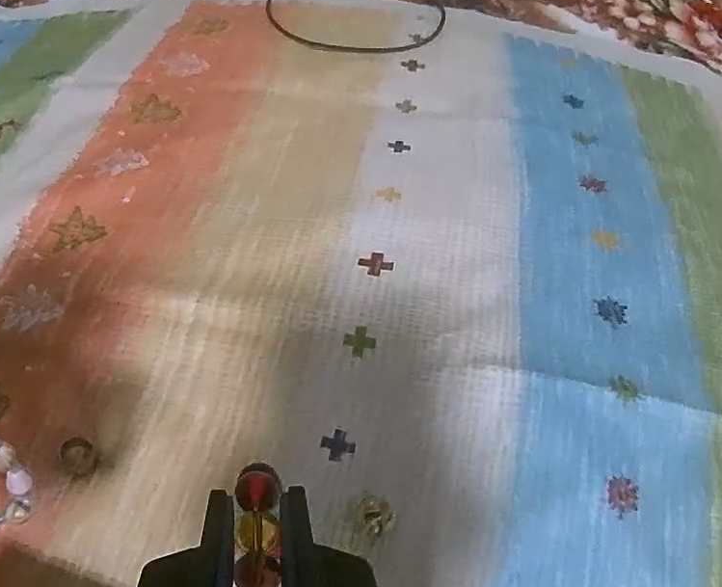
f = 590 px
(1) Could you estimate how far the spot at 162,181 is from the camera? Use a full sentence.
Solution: The z-distance from the camera to the spot at 162,181 is 37.9 cm.
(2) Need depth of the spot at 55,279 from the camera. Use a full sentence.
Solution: Looking through the camera, the spot at 55,279 is about 32.2 cm away.
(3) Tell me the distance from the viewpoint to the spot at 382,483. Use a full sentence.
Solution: The camera depth at the spot at 382,483 is 25.7 cm.
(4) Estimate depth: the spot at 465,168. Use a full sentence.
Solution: The spot at 465,168 sits 39.9 cm from the camera.
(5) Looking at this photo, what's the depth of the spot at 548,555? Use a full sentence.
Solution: The spot at 548,555 appears at a camera distance of 23.7 cm.
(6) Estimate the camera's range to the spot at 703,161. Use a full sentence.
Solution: The distance between the lens and the spot at 703,161 is 44.4 cm.
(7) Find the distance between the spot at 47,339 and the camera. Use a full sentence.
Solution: In this image, the depth of the spot at 47,339 is roughly 29.4 cm.
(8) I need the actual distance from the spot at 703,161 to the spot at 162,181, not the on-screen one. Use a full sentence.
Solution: The actual distance between the spot at 703,161 and the spot at 162,181 is close to 43.6 cm.
